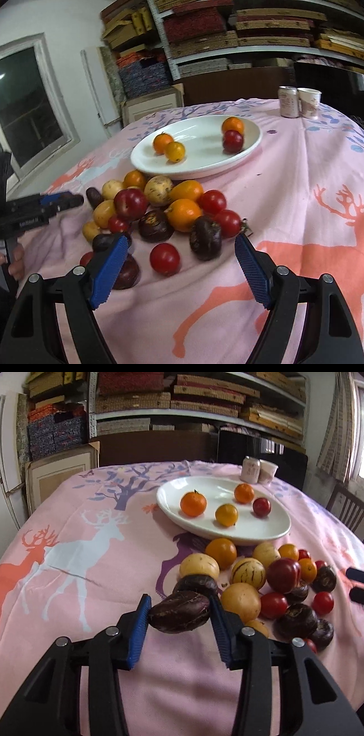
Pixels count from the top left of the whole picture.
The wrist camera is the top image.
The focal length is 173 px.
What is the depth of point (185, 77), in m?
1.154
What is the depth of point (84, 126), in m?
1.253
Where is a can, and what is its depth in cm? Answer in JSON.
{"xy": [289, 101], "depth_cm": 36.7}
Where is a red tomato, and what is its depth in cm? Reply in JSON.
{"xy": [164, 259], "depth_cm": 14.2}
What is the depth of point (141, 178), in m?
0.264
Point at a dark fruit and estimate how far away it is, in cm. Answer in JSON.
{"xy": [205, 238], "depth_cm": 14.1}
